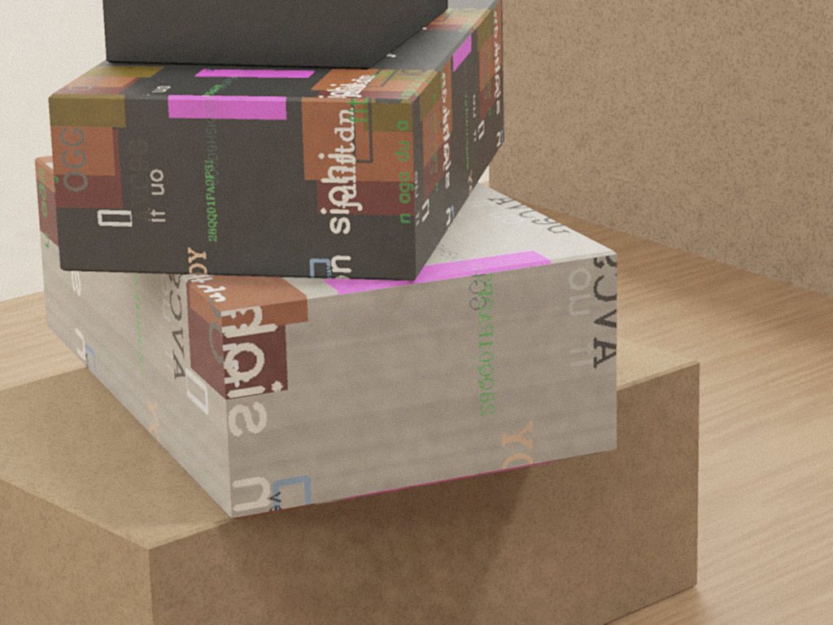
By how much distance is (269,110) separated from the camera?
541mm

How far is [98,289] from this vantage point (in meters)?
0.631

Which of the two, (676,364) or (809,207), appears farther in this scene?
(809,207)

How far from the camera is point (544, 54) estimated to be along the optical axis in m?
1.060

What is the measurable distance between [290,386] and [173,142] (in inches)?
2.50

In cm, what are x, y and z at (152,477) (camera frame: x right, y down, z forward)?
(-6.5, 4.0, 57.5)

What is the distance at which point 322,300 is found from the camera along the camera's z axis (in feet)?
1.775

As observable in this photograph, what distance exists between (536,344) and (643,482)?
0.094 meters

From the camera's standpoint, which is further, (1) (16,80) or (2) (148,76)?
(1) (16,80)

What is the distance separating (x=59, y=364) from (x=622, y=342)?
0.936 feet

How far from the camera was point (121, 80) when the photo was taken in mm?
563

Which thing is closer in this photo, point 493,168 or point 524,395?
point 524,395

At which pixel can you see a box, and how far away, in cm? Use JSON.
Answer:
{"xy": [279, 159], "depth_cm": 54.5}

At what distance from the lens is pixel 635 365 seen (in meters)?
0.648

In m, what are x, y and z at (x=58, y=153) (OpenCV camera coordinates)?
(-0.084, -0.038, 0.554)

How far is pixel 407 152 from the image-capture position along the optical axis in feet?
1.767

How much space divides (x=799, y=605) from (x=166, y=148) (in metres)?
0.232

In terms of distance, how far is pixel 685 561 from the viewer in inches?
26.20
